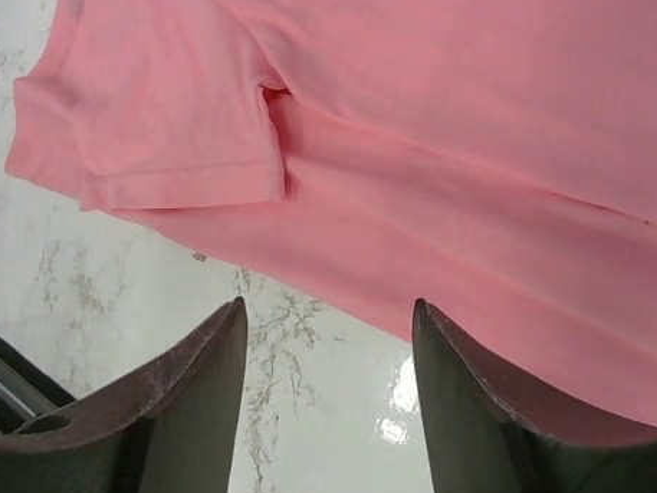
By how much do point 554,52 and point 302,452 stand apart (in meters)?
0.231

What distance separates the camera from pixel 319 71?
0.293 m

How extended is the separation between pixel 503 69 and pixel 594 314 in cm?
11.1

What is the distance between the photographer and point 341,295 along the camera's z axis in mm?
289

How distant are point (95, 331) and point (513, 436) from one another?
14.63 inches

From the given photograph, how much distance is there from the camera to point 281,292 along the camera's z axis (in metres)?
0.309

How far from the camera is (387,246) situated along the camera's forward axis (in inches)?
10.81

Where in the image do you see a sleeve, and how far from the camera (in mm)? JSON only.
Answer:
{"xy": [153, 108], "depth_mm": 356}

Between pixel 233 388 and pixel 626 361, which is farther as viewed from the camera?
pixel 626 361

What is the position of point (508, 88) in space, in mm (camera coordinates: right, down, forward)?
(79, -69, 244)

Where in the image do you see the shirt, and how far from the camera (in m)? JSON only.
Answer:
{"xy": [480, 151], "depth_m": 0.250}

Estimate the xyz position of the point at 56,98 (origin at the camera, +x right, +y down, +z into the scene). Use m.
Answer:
(-0.187, -0.102, 0.386)

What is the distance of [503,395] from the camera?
0.086 metres

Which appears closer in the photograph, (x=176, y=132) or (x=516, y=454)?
(x=516, y=454)

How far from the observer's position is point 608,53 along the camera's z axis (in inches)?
8.77

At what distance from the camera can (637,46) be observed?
0.714 ft

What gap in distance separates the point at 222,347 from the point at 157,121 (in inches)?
10.61

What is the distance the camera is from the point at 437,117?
26.0 centimetres
